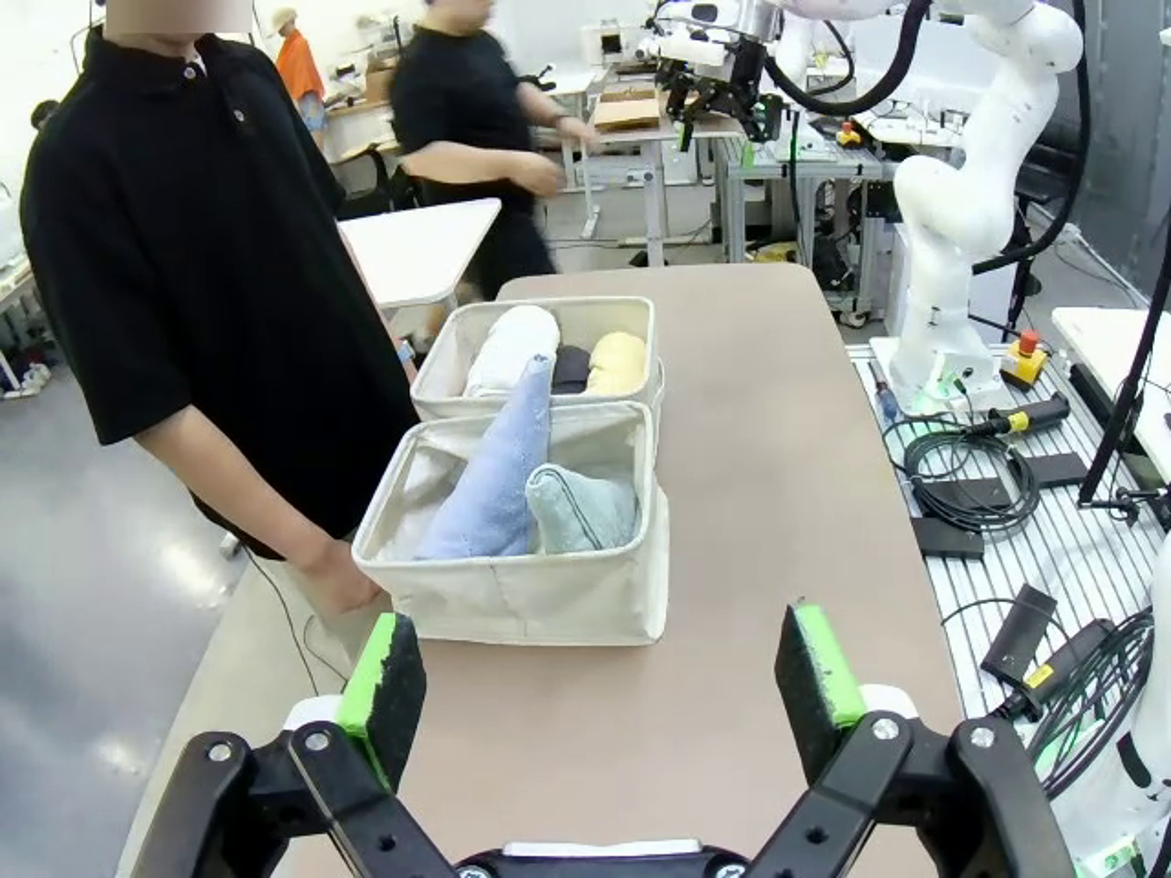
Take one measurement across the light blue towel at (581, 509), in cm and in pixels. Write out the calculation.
Real size ≈ 6.4 cm
Endpoints: (581, 476), (581, 551)
Size in the image = 551 − 476 = 75 px
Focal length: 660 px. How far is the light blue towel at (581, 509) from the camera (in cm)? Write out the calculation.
Depth = focal length × real size ÷ size in the image = 660 × 6.4 ÷ 75 = 56.3 cm
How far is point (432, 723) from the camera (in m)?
0.58
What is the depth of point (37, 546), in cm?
219.4
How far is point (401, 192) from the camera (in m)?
3.35
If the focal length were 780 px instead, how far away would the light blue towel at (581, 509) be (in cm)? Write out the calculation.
Depth = focal length × real size ÷ size in the image = 780 × 6.4 ÷ 75 = 66.6 cm
